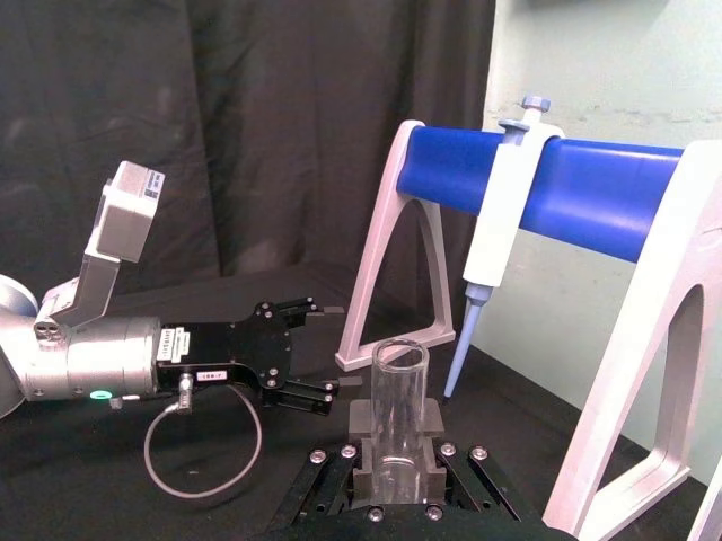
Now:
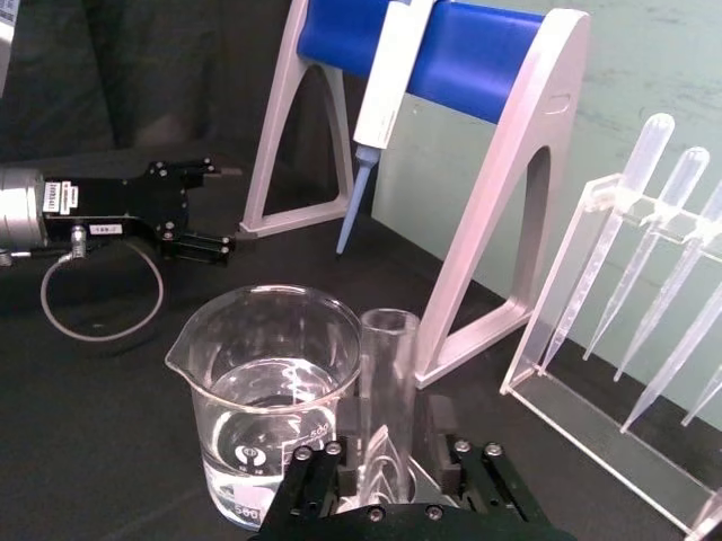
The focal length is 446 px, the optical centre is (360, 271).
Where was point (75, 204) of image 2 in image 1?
[185, 351]
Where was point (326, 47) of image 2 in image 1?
[428, 186]
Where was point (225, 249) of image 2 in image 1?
[328, 397]
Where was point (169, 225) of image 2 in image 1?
[273, 372]
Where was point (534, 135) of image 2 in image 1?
[686, 274]
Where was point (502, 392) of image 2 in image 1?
out of view
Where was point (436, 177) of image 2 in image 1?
[533, 294]
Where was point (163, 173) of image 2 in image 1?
[268, 314]
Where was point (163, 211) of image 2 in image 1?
[267, 356]
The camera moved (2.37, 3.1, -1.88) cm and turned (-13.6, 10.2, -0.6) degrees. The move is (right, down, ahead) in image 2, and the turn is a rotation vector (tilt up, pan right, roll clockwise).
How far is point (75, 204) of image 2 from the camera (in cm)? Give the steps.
Match in image 1: (185, 351)
Lens distortion: small
Corrected for the turn = (185, 351) rotated by (13.6, -10.2, 0.6) degrees = (88, 244)
Shift in y = 244 - 204 = 40 px
Pixels from centre = 244 - 271 = -27 px
Depth = (focal length · move down - pixels from centre · move ahead) / shift = (446 · 3.1 - (-27) · (-1.88)) / 40 = (1382.6 - 50.76) / 40 = 1331.84 / 40 = 33.3 cm
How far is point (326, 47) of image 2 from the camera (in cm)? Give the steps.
Match in image 1: (428, 186)
Lens distortion: small
Corrected for the turn = (428, 186) rotated by (13.6, -10.2, 0.6) degrees = (351, 71)
Shift in x = 351 - 326 = 25 px
Pixels from centre = 351 - 360 = -9 px
Depth = (focal length · move right - pixels from centre · move ahead) / shift = (446 · 2.37 - (-9) · (-1.88)) / 25 = (1057.02 - 16.92) / 25 = 1040.1 / 25 = 41.6 cm
